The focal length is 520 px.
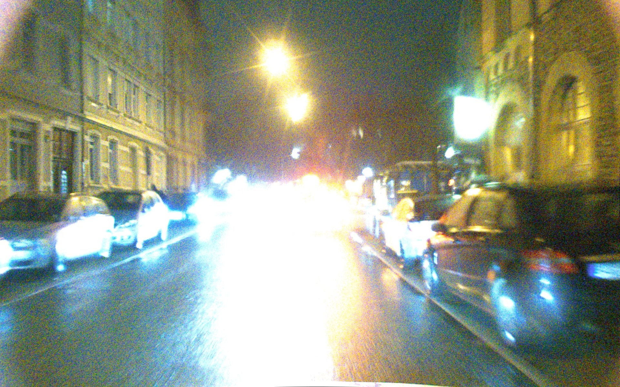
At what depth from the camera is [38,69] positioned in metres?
18.0

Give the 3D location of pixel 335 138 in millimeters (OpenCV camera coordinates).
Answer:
(2423, -5914, 62219)

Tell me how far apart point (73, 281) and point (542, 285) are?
7779 mm

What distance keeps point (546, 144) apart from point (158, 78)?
2670 cm

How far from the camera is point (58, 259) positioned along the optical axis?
376 inches

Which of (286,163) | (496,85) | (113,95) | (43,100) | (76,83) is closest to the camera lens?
(496,85)

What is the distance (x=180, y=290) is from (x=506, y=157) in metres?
11.2

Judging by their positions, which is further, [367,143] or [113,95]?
[367,143]

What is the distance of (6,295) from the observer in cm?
775

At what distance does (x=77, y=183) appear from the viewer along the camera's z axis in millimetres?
21396

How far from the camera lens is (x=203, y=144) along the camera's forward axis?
4813 centimetres

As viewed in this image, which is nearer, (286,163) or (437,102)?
(437,102)

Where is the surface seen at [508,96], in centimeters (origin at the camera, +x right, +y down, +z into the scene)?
(553, -257, 1489)

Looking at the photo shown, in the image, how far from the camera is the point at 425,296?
7829 millimetres

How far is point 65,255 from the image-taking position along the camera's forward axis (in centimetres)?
1013

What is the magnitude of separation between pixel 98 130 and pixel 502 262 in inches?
872

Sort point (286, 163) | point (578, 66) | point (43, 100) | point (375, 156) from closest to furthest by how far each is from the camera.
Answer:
1. point (578, 66)
2. point (43, 100)
3. point (375, 156)
4. point (286, 163)

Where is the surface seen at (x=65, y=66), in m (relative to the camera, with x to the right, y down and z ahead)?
(-9.94, -4.69, 20.74)

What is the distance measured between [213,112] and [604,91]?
42.2 meters

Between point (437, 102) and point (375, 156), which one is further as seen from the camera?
point (375, 156)

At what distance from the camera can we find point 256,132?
6169 centimetres

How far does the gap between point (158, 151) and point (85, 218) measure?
77.4 feet

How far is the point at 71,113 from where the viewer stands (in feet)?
66.8
